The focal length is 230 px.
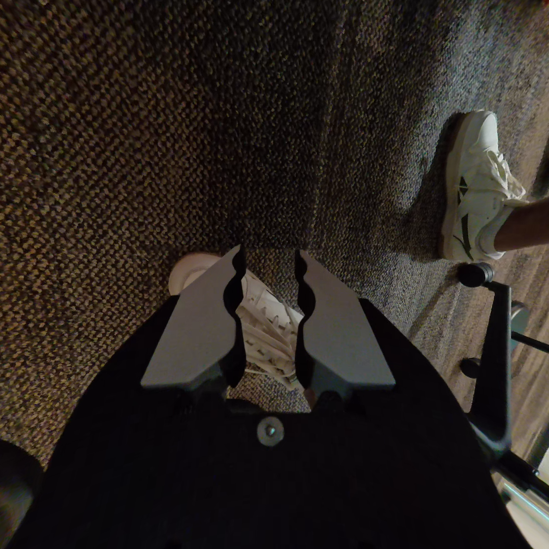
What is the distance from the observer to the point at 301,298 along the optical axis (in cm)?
11.0

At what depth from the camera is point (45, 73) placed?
18.8cm

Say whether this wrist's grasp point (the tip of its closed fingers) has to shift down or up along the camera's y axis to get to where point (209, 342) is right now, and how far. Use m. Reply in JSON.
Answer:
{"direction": "down", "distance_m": 0.037}

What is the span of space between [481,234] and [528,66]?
1.206 ft

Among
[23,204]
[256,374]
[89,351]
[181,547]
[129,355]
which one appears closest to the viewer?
[181,547]

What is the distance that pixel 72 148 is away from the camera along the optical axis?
8.18 inches

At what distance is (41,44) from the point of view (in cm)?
18.3

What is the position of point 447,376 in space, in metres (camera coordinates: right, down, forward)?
(0.576, 0.337, 0.765)

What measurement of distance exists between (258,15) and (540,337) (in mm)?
1736

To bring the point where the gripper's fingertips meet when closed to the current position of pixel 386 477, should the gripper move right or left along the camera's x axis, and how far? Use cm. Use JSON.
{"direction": "right", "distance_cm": 2.1}

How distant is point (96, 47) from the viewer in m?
0.196

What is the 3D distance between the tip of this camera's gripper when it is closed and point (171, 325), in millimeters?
87

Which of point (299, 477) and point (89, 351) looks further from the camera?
point (89, 351)

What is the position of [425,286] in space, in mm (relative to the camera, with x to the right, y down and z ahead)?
(356, 27, 543)

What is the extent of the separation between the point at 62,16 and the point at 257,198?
0.705 feet

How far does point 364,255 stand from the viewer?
420mm

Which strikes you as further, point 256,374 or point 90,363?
point 256,374

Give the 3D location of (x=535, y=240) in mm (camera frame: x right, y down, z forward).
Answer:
(479, -63, 423)

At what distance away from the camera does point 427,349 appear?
64.4 cm

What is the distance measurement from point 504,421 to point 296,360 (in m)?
0.644

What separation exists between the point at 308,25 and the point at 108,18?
8.17 inches

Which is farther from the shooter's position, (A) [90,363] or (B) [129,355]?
(A) [90,363]

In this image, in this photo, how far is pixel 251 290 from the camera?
1.000 feet

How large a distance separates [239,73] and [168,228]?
186 mm

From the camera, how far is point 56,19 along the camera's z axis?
18.2 centimetres

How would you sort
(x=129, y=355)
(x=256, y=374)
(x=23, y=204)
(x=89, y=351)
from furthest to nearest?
(x=256, y=374) → (x=89, y=351) → (x=23, y=204) → (x=129, y=355)

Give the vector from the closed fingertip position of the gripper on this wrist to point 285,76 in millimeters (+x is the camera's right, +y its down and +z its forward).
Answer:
(13, -219, 119)
